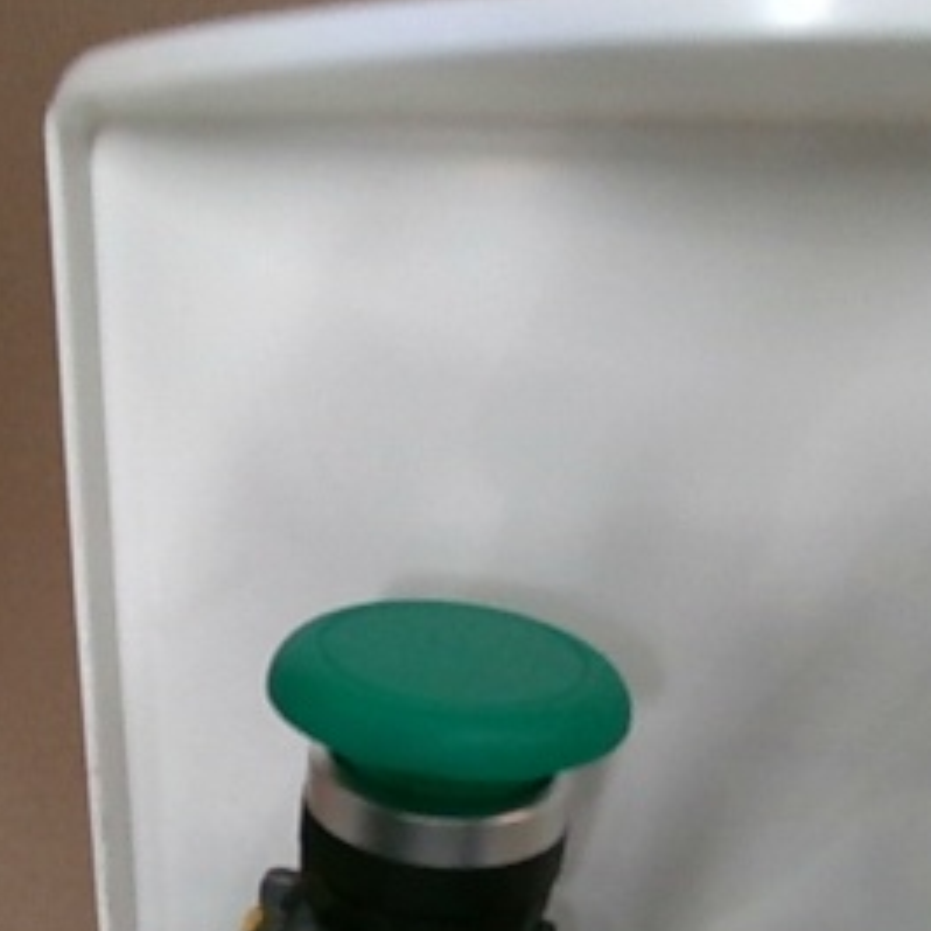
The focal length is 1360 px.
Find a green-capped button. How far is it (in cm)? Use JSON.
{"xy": [446, 705], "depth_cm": 13.7}
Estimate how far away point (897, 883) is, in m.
0.20
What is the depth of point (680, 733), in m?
0.20
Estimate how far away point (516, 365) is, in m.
0.19
